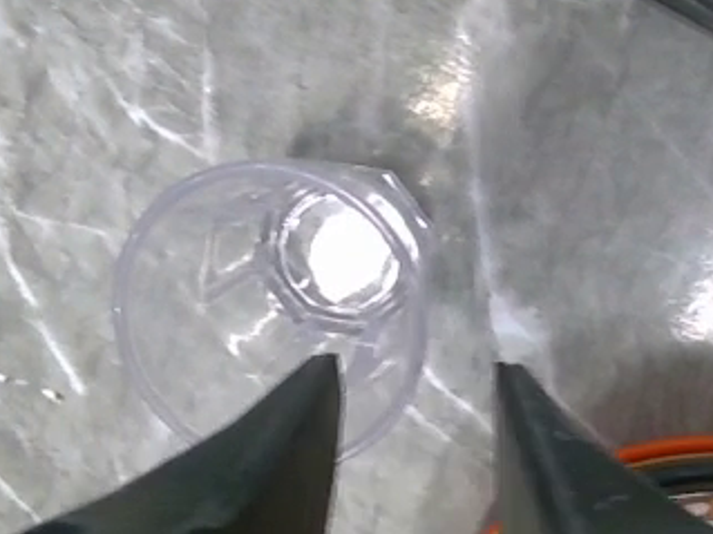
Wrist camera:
Question: Is the point at (537, 506) more than 4.7 centimetres from where the picture was taken?
Answer: Yes.

Question: depth check: the point at (555, 242) beyond the point at (5, 392)?
Answer: No.

Question: The point at (206, 349) from the point at (555, 242), distance in centimeters? No need to be exact. Tell me briefly.
Answer: ~11 centimetres

Question: What's the z-distance of the point at (564, 260) from the camera in centimeters? No need to be exact. Tell me briefly.
Answer: I'd say 23 centimetres.

Question: I'd like the distance from the camera to the point at (638, 425). In centimeters, please. No need to be exact. Tell me briefly.
Answer: It's 24 centimetres away.

Question: Quick one: depth of the point at (144, 193) in centimeters? No need to be exact. Tell me briefly.
Answer: The depth is 25 centimetres.

Question: How far do you reckon the point at (5, 392) is from the point at (144, 193) in centimeters? No need to be exact. Tell me briefly.
Answer: My estimate is 8 centimetres.

Question: Distance from the point at (638, 425) to the point at (537, 506) in centimeters? No need to be exact. Tell me briefly.
Answer: Estimated: 16 centimetres.

